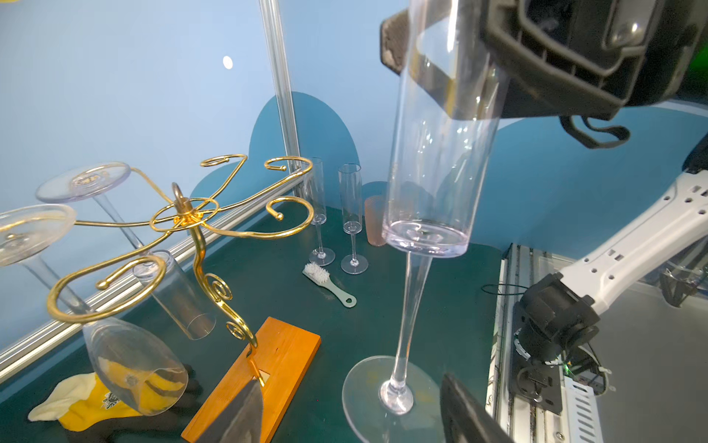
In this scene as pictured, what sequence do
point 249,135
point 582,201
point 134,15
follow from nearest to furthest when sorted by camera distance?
point 134,15
point 582,201
point 249,135

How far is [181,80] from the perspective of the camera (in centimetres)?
53.1

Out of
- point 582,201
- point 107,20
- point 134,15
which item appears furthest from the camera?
point 582,201

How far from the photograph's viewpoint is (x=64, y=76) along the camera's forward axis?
1.274ft

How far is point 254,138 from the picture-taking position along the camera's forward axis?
0.73 m

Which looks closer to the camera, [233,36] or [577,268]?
[577,268]

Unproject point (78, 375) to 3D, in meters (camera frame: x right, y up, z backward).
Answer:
(-0.487, -0.213, -0.445)

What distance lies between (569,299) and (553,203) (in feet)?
1.13

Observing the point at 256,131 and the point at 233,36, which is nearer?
the point at 233,36

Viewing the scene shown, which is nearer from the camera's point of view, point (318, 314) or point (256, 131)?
point (318, 314)

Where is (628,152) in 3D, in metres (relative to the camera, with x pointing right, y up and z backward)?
(0.555, 0.177, -0.493)

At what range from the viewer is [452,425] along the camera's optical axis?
7.9 cm

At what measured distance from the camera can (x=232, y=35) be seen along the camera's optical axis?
23.62 inches

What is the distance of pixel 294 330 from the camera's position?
18.74 inches

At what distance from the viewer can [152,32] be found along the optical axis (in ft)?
1.54

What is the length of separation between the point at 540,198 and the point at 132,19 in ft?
2.96

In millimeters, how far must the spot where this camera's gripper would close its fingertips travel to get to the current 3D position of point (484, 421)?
46

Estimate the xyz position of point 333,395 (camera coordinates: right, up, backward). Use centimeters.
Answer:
(-2.4, -22.7, -41.0)

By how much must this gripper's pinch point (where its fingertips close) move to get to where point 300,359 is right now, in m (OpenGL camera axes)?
(-0.084, -0.132, -0.343)

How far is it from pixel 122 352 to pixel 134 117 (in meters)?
0.45

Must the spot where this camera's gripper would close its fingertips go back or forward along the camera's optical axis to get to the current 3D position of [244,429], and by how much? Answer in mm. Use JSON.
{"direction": "back", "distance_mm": 21}

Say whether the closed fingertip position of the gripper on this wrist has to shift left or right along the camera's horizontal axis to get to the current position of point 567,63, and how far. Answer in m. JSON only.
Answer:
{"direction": "right", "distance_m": 0.072}

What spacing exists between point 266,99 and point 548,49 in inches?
31.66

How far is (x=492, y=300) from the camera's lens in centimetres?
55.0

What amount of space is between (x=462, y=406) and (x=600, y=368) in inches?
21.96

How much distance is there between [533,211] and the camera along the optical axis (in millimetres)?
626

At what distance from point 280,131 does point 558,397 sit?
2.957ft
